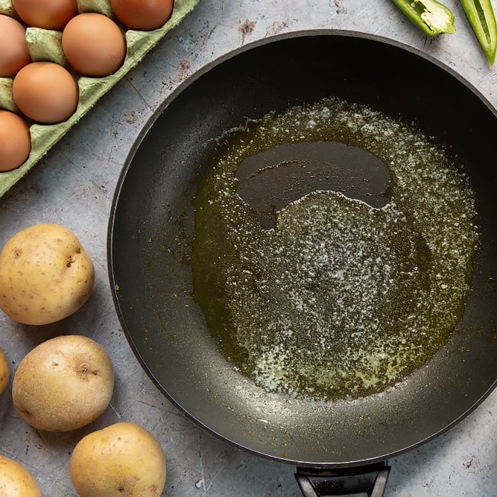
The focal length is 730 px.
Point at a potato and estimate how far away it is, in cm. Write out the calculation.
Position in the image: (42, 275)
Opposite edges: (1, 309), (80, 243)
Apparent size = √((80 − 1)² + (309 − 243)²) = 103 px
Real size ≈ 6.9 cm
Depth = focal length × real size / apparent size = 730 × 6.9 / 103 = 48.9 cm
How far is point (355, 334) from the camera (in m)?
0.540
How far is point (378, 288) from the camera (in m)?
0.540
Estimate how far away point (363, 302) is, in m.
0.540
